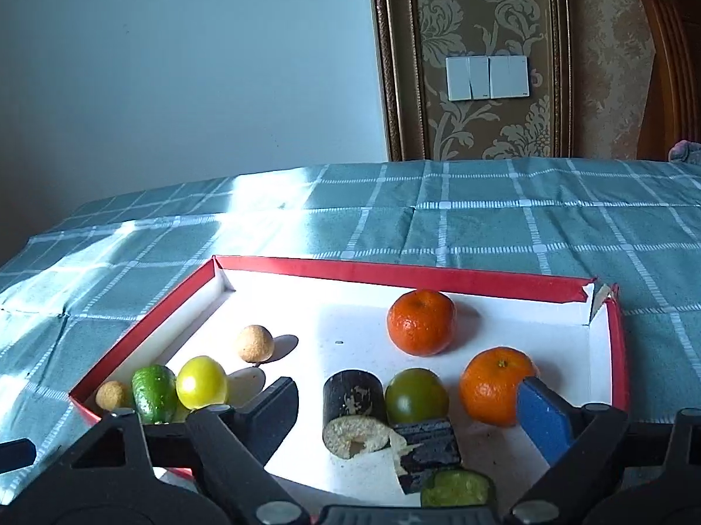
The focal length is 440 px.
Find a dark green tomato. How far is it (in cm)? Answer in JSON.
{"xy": [416, 394], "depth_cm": 21.6}
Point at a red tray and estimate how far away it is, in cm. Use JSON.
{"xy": [138, 338], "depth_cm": 27.9}
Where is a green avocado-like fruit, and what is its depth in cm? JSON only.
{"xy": [153, 393], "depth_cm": 22.9}
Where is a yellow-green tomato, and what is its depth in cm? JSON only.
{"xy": [202, 383], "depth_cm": 23.4}
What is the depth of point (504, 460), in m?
0.21
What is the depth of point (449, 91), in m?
0.80
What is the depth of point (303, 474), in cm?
21.1
